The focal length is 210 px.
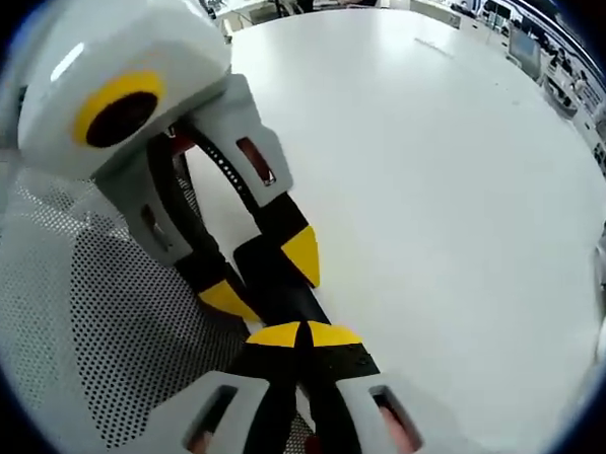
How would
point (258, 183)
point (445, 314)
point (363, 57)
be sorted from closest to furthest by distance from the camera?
point (258, 183) → point (445, 314) → point (363, 57)

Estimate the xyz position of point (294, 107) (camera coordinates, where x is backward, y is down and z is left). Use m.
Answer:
(-0.227, -0.142, 0.010)

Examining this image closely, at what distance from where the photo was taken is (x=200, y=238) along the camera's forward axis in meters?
0.111

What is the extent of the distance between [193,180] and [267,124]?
103 millimetres

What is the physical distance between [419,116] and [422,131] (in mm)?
29

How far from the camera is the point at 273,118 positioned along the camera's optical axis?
22.3 cm

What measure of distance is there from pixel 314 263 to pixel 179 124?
113mm

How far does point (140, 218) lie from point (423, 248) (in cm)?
18.9

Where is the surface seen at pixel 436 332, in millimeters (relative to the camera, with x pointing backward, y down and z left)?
(-124, 80, -101)

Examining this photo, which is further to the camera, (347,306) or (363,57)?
(363,57)

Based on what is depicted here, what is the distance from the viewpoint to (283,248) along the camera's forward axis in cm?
12.7

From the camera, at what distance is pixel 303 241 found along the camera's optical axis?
0.131 metres

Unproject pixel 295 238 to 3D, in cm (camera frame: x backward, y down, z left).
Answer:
(-12.8, 0.7, 0.4)

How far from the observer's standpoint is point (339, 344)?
0.086 metres

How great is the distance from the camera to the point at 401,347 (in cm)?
12.5

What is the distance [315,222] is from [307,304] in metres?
0.064

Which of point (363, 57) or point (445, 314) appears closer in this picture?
point (445, 314)

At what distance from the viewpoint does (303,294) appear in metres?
0.138

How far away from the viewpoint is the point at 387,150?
18.7cm

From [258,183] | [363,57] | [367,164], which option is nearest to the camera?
[258,183]

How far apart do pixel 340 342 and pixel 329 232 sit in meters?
0.090

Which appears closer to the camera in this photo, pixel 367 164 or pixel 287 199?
pixel 287 199

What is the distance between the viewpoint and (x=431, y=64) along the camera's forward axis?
0.861 ft
